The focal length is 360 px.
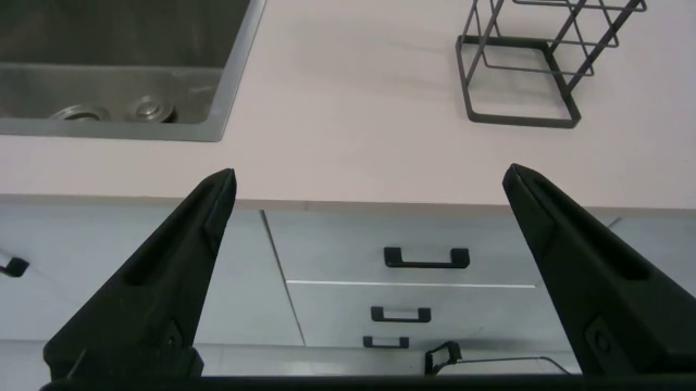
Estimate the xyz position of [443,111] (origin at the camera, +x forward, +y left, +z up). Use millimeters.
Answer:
(410, -111, 102)

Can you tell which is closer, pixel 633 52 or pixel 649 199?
pixel 649 199

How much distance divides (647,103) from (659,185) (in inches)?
5.76

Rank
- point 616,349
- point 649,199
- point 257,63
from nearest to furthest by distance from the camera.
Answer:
1. point 616,349
2. point 649,199
3. point 257,63

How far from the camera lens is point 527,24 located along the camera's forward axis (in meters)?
0.557

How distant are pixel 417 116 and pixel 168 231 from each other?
34.9 cm

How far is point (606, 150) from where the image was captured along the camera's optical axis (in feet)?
1.240

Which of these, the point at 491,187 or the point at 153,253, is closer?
the point at 153,253

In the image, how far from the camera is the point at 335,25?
53.3cm

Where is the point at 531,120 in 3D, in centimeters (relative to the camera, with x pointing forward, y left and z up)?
(39.3, -20.5, 8.8)

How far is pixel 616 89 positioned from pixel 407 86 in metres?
0.271

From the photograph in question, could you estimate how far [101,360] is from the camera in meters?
0.064

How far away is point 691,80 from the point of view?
468 millimetres

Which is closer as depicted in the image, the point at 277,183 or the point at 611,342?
the point at 611,342

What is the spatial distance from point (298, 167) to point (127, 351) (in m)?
0.291

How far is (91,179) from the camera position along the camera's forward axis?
1.106 ft

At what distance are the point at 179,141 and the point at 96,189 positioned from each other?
0.089 meters

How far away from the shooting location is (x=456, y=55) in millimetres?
487

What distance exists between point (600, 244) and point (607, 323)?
0.021 m

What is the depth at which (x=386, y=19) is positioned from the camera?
0.550 metres

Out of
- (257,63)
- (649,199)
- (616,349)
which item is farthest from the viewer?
(257,63)

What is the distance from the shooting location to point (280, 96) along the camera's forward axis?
1.389ft

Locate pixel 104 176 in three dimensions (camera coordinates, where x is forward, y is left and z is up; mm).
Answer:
(340, 233, 22)
